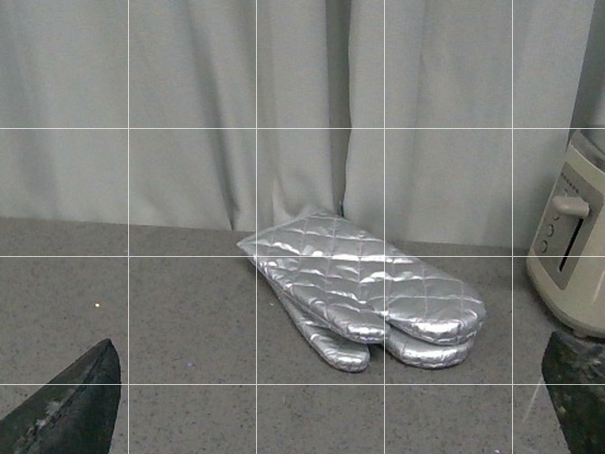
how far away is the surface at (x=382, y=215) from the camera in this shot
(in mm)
around 672 millimeters
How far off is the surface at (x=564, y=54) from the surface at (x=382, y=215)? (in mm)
around 268 millimeters
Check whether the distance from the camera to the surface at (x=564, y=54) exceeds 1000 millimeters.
no
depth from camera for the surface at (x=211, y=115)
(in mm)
around 628 millimeters
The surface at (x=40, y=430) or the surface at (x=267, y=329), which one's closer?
the surface at (x=40, y=430)
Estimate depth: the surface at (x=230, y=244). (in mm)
around 670 millimeters
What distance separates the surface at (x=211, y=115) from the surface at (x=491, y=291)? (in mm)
around 400 millimeters
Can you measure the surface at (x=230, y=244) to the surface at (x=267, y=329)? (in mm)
around 176 millimeters
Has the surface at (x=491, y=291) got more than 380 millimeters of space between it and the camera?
yes
